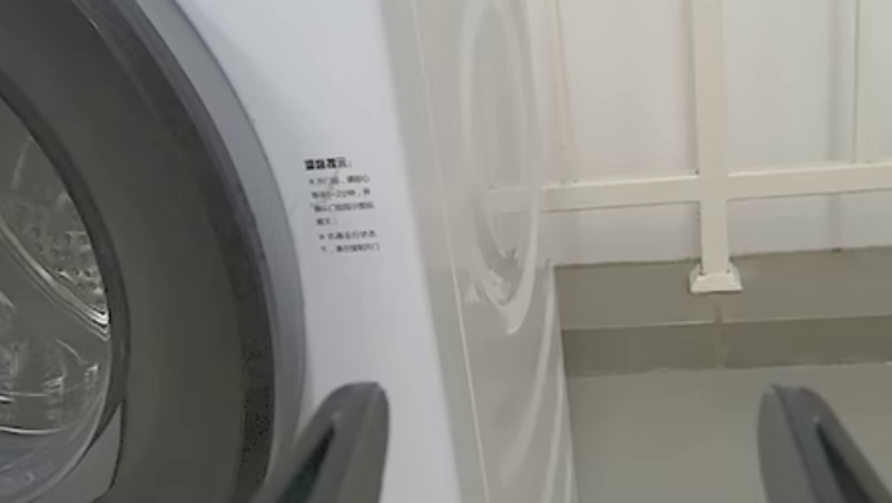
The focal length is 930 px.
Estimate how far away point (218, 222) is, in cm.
40.1
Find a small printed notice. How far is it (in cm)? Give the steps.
Location: (337, 180)
Opposite edges: (336, 155), (349, 252)
Size in pixels = √((349 − 336)² + (252 − 155)²) = 98 px
True size ≈ 4.6 cm
Depth = focal length × true size ÷ size in pixels = 930 × 4.6 ÷ 98 = 43.7 cm
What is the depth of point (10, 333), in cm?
52.2
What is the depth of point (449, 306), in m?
0.480
